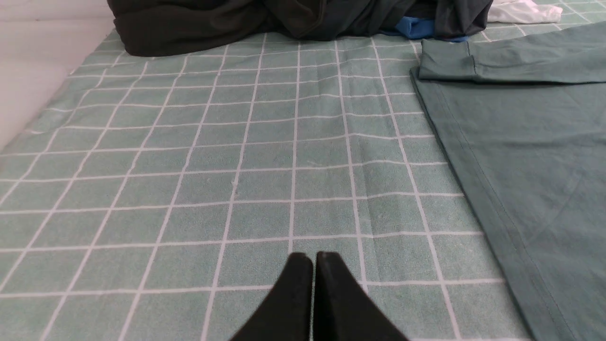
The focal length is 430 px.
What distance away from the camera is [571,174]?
330 millimetres

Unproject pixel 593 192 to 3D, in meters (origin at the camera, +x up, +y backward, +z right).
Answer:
(-0.012, -0.313, 0.211)

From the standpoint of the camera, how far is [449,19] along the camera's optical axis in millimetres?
531

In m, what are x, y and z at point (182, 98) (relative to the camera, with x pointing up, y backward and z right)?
(0.084, -0.466, -0.134)

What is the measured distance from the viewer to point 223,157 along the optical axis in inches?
14.85

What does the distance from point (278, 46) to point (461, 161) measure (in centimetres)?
31.0

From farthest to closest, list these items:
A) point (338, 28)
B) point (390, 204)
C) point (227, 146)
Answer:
point (338, 28) > point (227, 146) > point (390, 204)

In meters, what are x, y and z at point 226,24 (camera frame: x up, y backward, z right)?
(0.196, -0.555, -0.102)

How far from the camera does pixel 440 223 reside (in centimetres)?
30.1

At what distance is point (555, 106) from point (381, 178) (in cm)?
19.6

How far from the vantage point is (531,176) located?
0.33m

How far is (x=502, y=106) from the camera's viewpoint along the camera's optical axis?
41.0 cm

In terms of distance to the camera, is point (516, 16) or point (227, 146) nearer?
point (227, 146)

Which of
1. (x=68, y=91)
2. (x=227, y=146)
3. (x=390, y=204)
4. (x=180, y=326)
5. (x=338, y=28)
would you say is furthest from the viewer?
(x=338, y=28)

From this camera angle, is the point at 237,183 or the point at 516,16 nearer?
the point at 237,183

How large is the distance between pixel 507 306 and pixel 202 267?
18.9cm

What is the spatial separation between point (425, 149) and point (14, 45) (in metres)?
0.62

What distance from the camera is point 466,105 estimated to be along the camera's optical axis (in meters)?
0.42

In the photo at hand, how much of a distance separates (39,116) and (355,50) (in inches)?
14.40

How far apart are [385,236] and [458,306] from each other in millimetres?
66

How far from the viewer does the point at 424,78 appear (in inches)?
18.13

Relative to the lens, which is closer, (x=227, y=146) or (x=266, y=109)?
(x=227, y=146)

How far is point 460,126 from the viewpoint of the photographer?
15.40 inches
